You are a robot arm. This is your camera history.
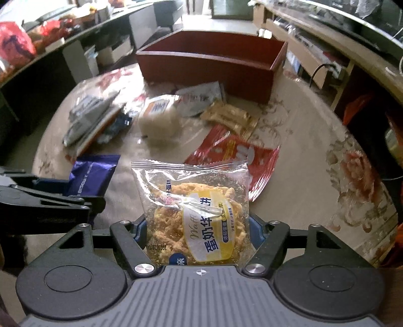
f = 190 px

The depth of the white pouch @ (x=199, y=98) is 28.1 cm.
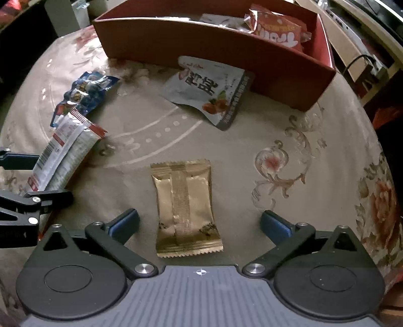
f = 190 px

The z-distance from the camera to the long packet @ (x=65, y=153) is 14.3 cm.
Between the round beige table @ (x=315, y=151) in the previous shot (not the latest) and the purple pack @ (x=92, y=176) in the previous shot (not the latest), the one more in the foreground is the purple pack.
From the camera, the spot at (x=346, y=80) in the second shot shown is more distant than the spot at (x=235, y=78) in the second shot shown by 4.5 cm.
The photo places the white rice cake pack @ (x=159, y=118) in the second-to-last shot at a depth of 23.3 cm.
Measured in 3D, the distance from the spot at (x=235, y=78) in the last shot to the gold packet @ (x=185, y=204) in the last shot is 12.6 cm.
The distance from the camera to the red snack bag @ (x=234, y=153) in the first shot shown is 21.6 cm.
